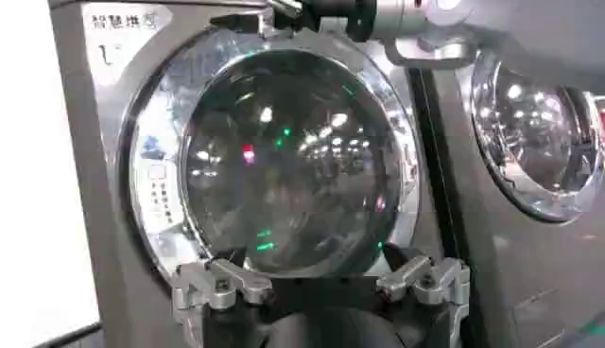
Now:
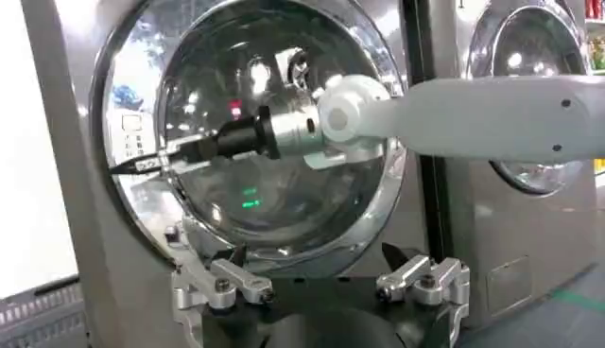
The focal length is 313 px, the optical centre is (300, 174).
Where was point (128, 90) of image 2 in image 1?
[153, 141]
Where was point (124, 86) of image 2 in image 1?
[150, 137]
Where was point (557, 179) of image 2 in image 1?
[572, 206]
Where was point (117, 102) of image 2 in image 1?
[143, 152]
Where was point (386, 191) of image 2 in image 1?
[401, 227]
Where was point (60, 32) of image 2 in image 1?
[92, 93]
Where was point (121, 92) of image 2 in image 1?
[147, 142]
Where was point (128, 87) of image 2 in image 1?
[153, 138]
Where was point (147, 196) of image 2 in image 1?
[169, 241]
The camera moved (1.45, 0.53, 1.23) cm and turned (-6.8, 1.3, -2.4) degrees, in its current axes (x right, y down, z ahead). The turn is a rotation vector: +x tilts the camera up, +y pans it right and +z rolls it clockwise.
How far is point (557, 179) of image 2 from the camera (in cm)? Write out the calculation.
Same point in image 1: (572, 206)
Lens distortion: small
With the camera's turn undone = (572, 206) rotated by (6.8, -1.3, 2.4) degrees = (557, 179)
Parallax in x = 557 - 557 = 0 px, too small to triangulate
Depth ~ 85.1 cm
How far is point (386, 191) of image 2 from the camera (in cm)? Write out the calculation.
Same point in image 1: (401, 227)
Lens distortion: small
With the camera's turn undone = (401, 227) rotated by (6.8, -1.3, 2.4) degrees = (390, 193)
Parallax in x = 390 - 386 = 4 px, too small to triangulate
Depth ~ 63.3 cm
